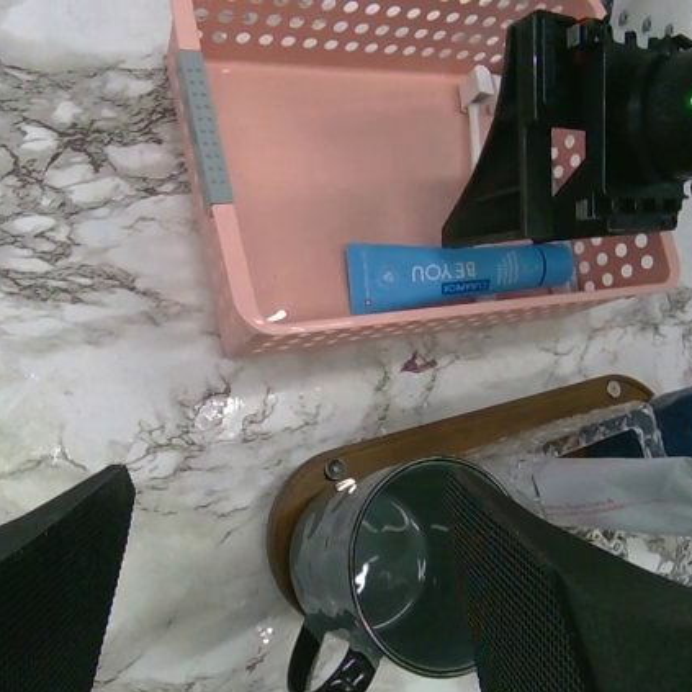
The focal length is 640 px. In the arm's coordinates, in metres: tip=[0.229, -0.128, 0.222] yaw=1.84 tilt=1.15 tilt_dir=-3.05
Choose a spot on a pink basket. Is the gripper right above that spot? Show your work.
Pink basket: at (323, 123)
Where the gripper would land: (159, 526)
Offset right in the picture: about 0.089 m
Offset up in the picture: about 0.261 m
Picture right, in the arm's axes = (cos(yaw), sin(yaw)) = (cos(1.84), sin(1.84)) = (-0.266, 0.964)
Picture up, in the arm's axes = (-sin(yaw), cos(yaw)) = (-0.964, -0.266)
Move = offset right * picture right + offset up * picture up = 0.089 * (-0.266, 0.964) + 0.261 * (-0.964, -0.266) = (-0.275, 0.016) m
Goal = tip + move = (0.229, -0.128) + (-0.275, 0.016) = (-0.046, -0.112) m
Distance to move = sqrt((-0.275)^2 + 0.016^2) = 0.275 m
Lined up (within 0.02 m)? 0.275 >= 0.02, so no
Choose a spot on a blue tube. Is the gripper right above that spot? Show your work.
Blue tube: at (388, 277)
Where the gripper would land: (159, 526)
Offset right in the picture: about 0.129 m
Offset up in the picture: about 0.154 m
Picture right, in the arm's axes = (cos(yaw), sin(yaw)) = (cos(1.84), sin(1.84)) = (-0.266, 0.964)
Picture up, in the arm's axes = (-sin(yaw), cos(yaw)) = (-0.964, -0.266)
Move = offset right * picture right + offset up * picture up = 0.129 * (-0.266, 0.964) + 0.154 * (-0.964, -0.266) = (-0.183, 0.083) m
Goal = tip + move = (0.229, -0.128) + (-0.183, 0.083) = (0.046, -0.045) m
Distance to move = sqrt((-0.183)^2 + 0.083^2) = 0.201 m
Lined up (within 0.02 m)? 0.201 >= 0.02, so no
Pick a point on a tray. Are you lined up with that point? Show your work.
Tray: at (462, 434)
Where the gripper would land: (159, 526)
Offset right in the picture: about 0.172 m
Offset up in the picture: about 0.056 m
Picture right, in the arm's axes = (cos(yaw), sin(yaw)) = (cos(1.84), sin(1.84)) = (-0.266, 0.964)
Picture up, in the arm's axes = (-sin(yaw), cos(yaw)) = (-0.964, -0.266)
Move = offset right * picture right + offset up * picture up = 0.172 * (-0.266, 0.964) + 0.056 * (-0.964, -0.266) = (-0.100, 0.151) m
Goal = tip + move = (0.229, -0.128) + (-0.100, 0.151) = (0.129, 0.023) m
Distance to move = sqrt((-0.100)^2 + 0.151^2) = 0.181 m
Lined up (within 0.02 m)? 0.181 >= 0.02, so no
